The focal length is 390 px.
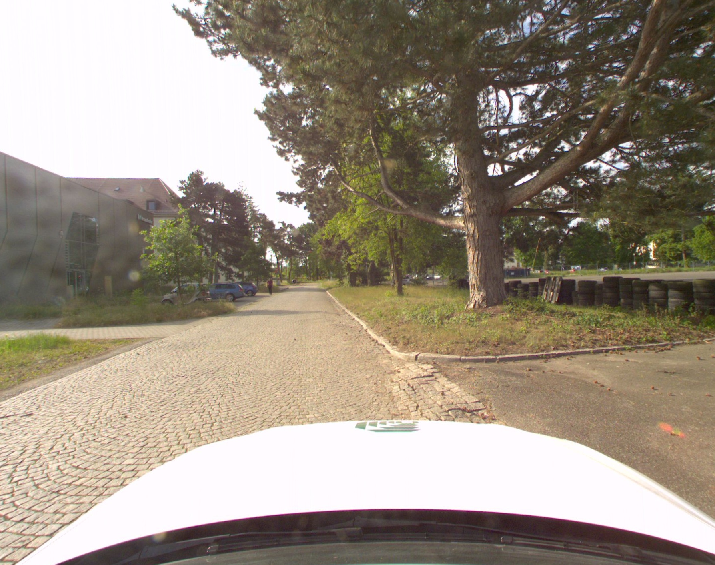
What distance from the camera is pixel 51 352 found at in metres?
9.76

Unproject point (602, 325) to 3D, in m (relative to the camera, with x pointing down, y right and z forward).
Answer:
(0.87, 4.99, 7.57)

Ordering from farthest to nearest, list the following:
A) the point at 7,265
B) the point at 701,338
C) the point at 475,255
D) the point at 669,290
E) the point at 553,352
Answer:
1. the point at 7,265
2. the point at 669,290
3. the point at 475,255
4. the point at 701,338
5. the point at 553,352

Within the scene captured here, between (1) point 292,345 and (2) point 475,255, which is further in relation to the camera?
(2) point 475,255

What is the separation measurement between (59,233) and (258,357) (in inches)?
1279

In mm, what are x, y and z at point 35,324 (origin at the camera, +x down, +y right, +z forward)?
(1667, -12968, 16651)

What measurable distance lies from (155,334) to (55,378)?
5.77 m

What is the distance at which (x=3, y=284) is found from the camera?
26181 mm

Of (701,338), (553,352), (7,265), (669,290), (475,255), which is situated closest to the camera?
(553,352)

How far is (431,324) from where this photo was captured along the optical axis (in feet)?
28.4

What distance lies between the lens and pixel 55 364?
843 cm

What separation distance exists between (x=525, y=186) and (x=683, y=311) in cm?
498

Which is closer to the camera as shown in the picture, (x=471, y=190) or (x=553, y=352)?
(x=553, y=352)

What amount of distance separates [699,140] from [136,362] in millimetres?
9235

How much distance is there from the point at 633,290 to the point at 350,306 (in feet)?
37.7

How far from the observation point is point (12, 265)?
27.0 metres

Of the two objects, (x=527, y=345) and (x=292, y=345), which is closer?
(x=527, y=345)

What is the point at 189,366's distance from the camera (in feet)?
23.6

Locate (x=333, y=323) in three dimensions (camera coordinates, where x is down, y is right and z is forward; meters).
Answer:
(1.33, -0.77, 13.11)

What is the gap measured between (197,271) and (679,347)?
65.9 ft

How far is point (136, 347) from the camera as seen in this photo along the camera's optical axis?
383 inches

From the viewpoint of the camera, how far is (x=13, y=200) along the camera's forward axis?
1072 inches

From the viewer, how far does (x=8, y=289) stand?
2667cm
